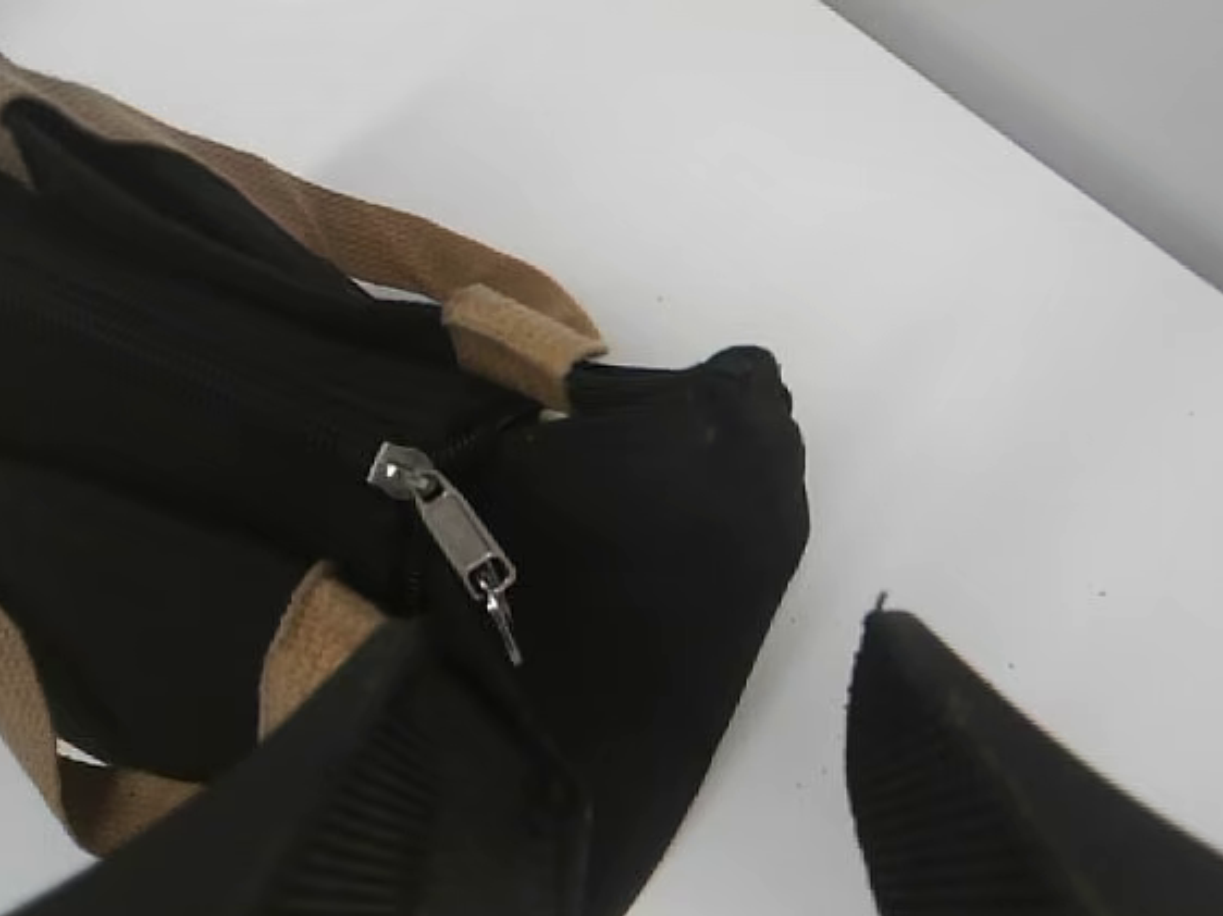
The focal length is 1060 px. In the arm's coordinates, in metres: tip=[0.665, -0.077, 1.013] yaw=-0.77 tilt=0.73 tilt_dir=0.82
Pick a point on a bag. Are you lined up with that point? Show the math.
Bag: at (233, 462)
Where the gripper would land if lowered straight down: (644, 774)
Error right in the image ≈ -0.070 m
Error up in the image ≈ 0.048 m
Image right, in the arm's axes = (cos(yaw), sin(yaw)) = (cos(-0.77), sin(-0.77)) = (0.718, -0.696)
Image up, in the arm's axes = (-sin(yaw), cos(yaw)) = (0.696, 0.718)
Move = error right * image right + error up * image up = -0.070 * (0.718, -0.696) + 0.048 * (0.696, 0.718) = (-0.017, 0.083) m
Target = tip + move = (0.665, -0.077) + (-0.017, 0.083) = (0.648, 0.006) m
Distance to move = sqrt((-0.017)^2 + 0.083^2) = 0.085 m
Lined up (within 0.02 m)? 0.085 >= 0.02, so no
